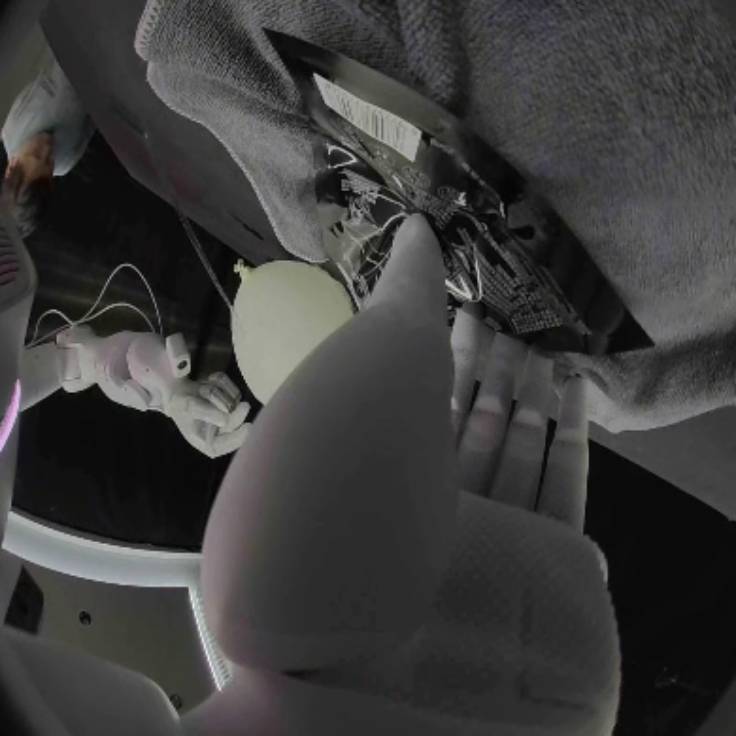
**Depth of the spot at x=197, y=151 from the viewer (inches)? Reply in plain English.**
In this image, the depth of the spot at x=197, y=151 is roughly 6.3 in.

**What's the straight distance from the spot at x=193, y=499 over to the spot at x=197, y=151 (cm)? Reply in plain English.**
The direct distance between the spot at x=193, y=499 and the spot at x=197, y=151 works out to 172.5 cm.

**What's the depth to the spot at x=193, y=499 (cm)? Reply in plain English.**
The range from the camera to the spot at x=193, y=499 is 134.6 cm.

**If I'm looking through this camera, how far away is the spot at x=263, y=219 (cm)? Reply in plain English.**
The range from the camera to the spot at x=263, y=219 is 25.2 cm.

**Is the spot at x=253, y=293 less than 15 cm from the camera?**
No.

